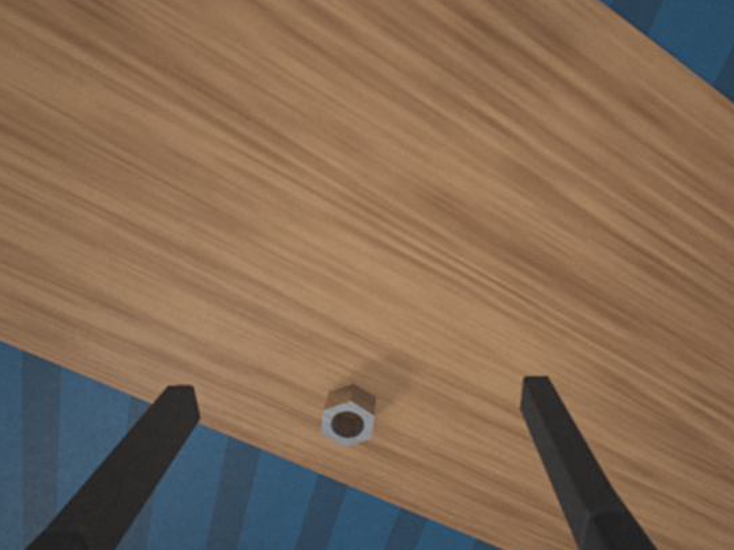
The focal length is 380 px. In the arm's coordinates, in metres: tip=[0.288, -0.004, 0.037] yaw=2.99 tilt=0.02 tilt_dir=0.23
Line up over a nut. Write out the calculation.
Nut: at (345, 425)
Where the gripper would land: (375, 305)
Offset right in the image ≈ -0.013 m
Offset up in the image ≈ -0.052 m
Image right, in the arm's axes = (cos(yaw), sin(yaw)) = (cos(2.99), sin(2.99)) = (-0.989, 0.151)
Image up, in the arm's axes = (-sin(yaw), cos(yaw)) = (-0.151, -0.989)
Move = offset right × image right + offset up × image up = -0.013 × (-0.989, 0.151) + (-0.052) × (-0.151, -0.989) = (0.021, 0.049) m
New position = tip + move = (0.288, -0.004) + (0.021, 0.049) = (0.309, 0.045) m
Distance to move = √(0.021² + 0.049²) = 0.053 m
Already lined up (within 0.02 m)? 0.053 ≥ 0.02, so no
